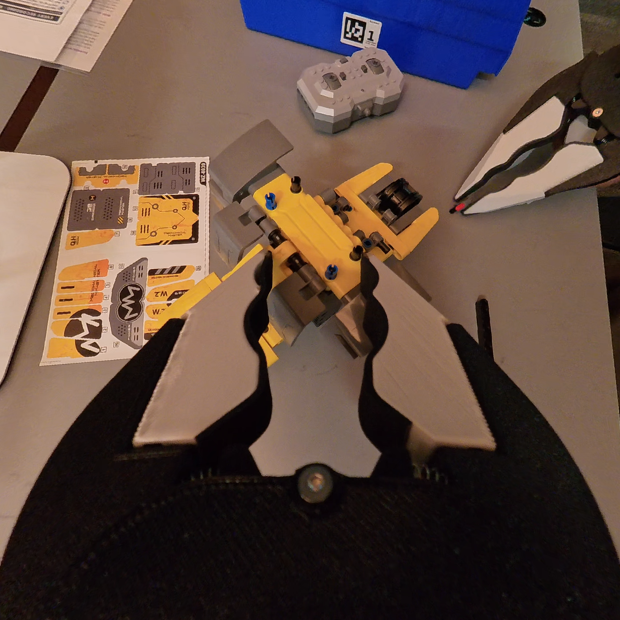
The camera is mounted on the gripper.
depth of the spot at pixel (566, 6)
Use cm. 36.0 centimetres
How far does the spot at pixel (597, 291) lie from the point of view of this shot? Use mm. 279 millimetres
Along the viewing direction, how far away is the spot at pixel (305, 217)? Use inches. 6.1 inches
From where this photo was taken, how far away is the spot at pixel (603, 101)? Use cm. 20.8 centimetres
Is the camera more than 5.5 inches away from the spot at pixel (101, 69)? yes
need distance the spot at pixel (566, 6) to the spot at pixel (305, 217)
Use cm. 52.9 centimetres
